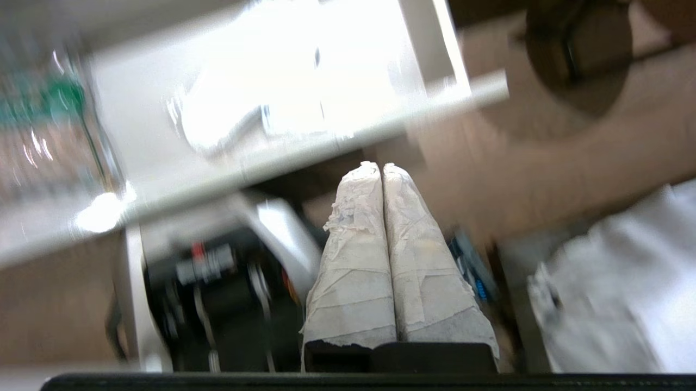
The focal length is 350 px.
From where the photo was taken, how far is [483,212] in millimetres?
1020

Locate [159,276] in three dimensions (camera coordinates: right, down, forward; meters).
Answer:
(-0.411, 0.175, 0.755)

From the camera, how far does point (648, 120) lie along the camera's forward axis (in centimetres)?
100.1

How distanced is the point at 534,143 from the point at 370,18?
675 mm

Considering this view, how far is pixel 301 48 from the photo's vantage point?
1.853 ft

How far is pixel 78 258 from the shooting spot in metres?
1.005

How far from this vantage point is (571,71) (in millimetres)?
986

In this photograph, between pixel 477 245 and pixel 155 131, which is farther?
pixel 477 245

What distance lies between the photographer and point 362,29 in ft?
1.889

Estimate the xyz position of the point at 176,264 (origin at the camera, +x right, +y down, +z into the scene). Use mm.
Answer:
(-371, 148, 749)

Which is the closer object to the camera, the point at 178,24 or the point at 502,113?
the point at 178,24

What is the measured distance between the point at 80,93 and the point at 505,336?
1125mm

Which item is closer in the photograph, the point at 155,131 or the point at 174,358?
the point at 155,131

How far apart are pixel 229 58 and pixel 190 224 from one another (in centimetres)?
35.9

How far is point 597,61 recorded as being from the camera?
0.991 meters

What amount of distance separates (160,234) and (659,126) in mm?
1353

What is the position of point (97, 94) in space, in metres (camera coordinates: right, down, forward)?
(-0.410, -0.164, 0.565)

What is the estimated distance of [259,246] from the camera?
741mm

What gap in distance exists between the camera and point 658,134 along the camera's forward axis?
3.291 feet

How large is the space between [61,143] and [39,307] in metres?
0.788

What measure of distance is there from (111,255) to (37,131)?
1.929 ft
